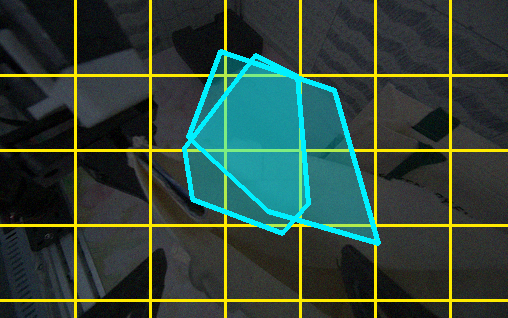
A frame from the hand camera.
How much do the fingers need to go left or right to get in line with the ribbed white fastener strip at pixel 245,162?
Left 0.8 cm
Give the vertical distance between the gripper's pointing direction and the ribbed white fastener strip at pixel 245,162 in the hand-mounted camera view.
Up 0.4 cm
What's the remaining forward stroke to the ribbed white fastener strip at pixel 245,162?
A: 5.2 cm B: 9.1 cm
B
